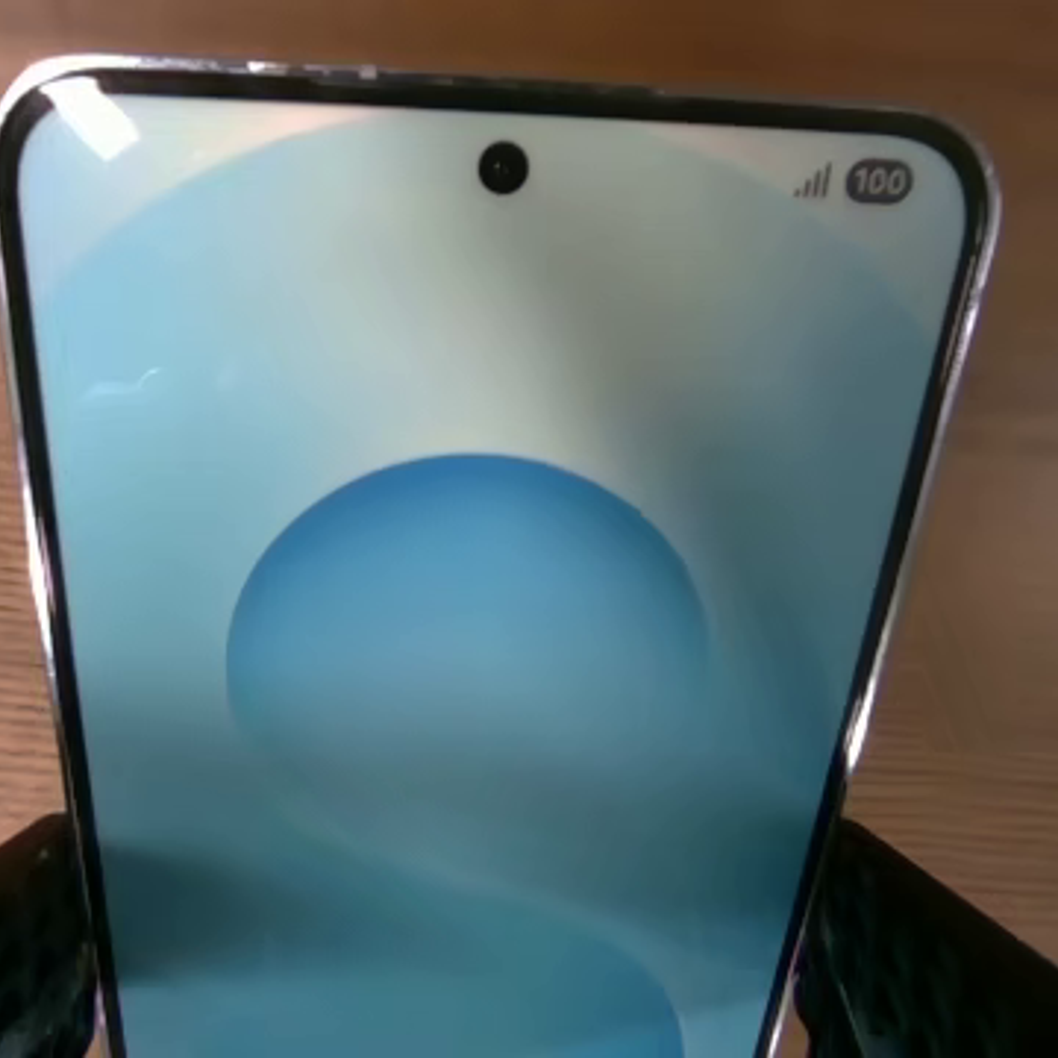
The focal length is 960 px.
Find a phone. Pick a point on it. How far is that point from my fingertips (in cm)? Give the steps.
Where the fingertips would meet: at (444, 868), depth ≈ 9.5 cm
Phone: at (489, 348), depth ≈ 6.9 cm
Ahead = object depth - fingertip depth = 6.9 - 9.5 = -2.6 cm
Right of the fingertips ≈ 0.3 cm
Down from the fingertips ≈ -4.7 cm
Distance = √(ahead² + right² + down²) = √((-2.6)² + 0.3² + (-4.7)²) = 5.4 cm
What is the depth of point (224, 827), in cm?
8.3
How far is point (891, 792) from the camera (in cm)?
16.2
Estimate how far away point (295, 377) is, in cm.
6.9
